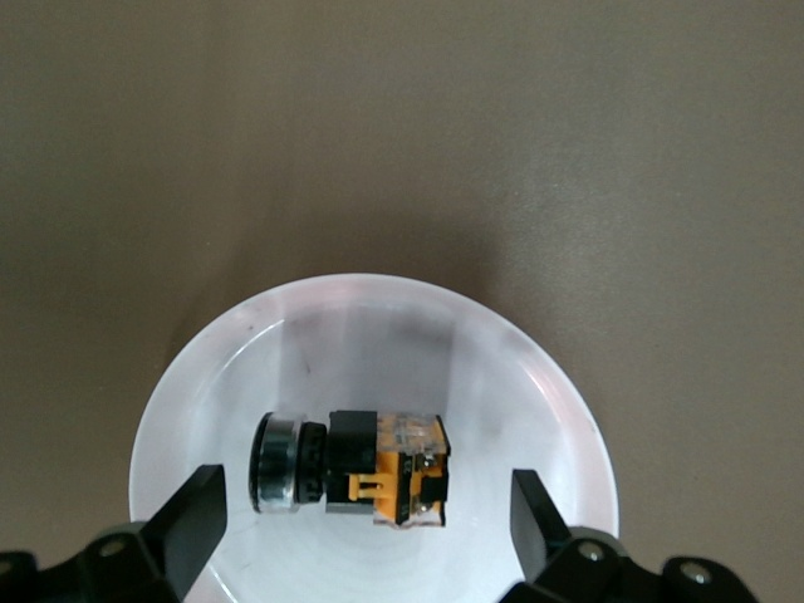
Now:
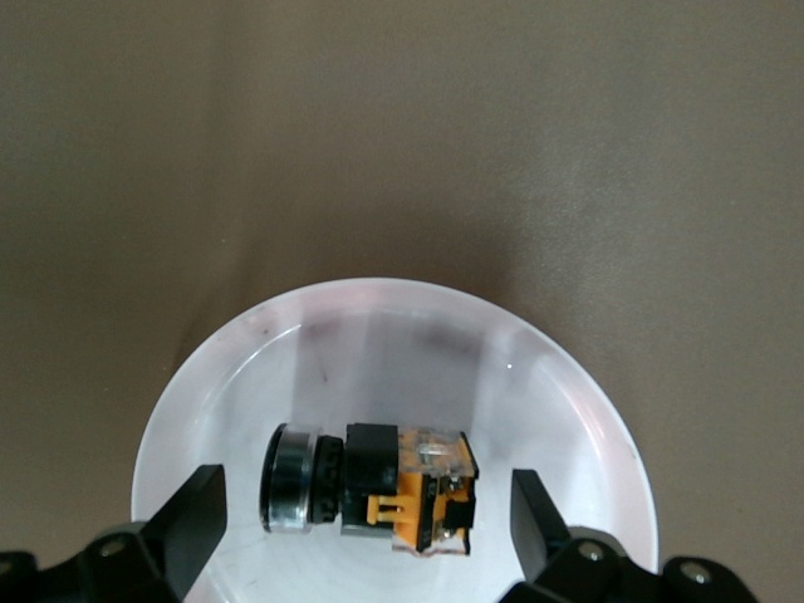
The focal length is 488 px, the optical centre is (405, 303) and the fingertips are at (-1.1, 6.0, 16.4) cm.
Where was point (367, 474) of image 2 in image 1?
[348, 455]
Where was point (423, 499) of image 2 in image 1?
[400, 475]
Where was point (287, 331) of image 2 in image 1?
[271, 326]
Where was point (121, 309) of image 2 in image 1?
[112, 310]
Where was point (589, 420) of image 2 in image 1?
[555, 401]
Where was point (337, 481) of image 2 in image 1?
[320, 463]
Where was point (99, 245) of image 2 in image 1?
[91, 248]
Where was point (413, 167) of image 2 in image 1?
[384, 169]
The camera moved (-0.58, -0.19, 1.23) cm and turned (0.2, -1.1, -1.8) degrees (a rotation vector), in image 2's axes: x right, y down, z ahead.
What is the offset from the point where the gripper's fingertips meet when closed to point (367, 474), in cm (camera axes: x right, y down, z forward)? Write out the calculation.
In image 1: (348, 455)
Lens distortion: small
Corrected for the turn = (348, 455) rotated by (-0.2, 1.1, 1.8) degrees = (353, 455)
Shift in y = 455 - 474 = -19 px
Pixels from centre = 455 - 303 = 152 px
Depth = (focal length · move down - pixels from centre · move ahead) / shift = (488 · (-0.19) - 152 · 1.23) / (-19) = (-92.72 - 186.96) / (-19) = -279.68 / (-19) = 14.7 cm
Right of the camera = (x - centre x) · depth / focal length = (367 - 405) · 14.7 / 488 = -1.1 cm
Down from the camera = (y - centre y) · depth / focal length = (474 - 303) · 14.7 / 488 = 5.2 cm
From the fingertips = (right, down, depth) - fingertips = (-1.1, 5.2, 14.7) - (-1.1, 6.0, 16.4) = (0.0, -0.8, -1.7) cm
Between the fingers? yes
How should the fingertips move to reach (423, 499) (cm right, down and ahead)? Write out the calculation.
In image 1: (400, 475)
Lens distortion: small
Corrected for the turn = (400, 475) rotated by (-0.2, 1.1, 1.8) degrees = (404, 477)
Shift in y = 477 - 499 = -22 px
Pixels from centre = 477 - 303 = 174 px
Depth = (focal length · move down - pixels from centre · move ahead) / shift = (488 · (-0.19) - 174 · 1.23) / (-22) = (-92.72 - 214.02) / (-22) = -306.74 / (-22) = 13.9 cm
Right of the camera = (x - centre x) · depth / focal length = (423 - 405) · 13.9 / 488 = 0.5 cm
Down from the camera = (y - centre y) · depth / focal length = (499 - 303) · 13.9 / 488 = 5.6 cm
From the fingertips = (right, down, depth) - fingertips = (0.5, 5.6, 13.9) - (-1.1, 6.0, 16.4) = (1.6, -0.4, -2.5) cm
Between the fingers? yes
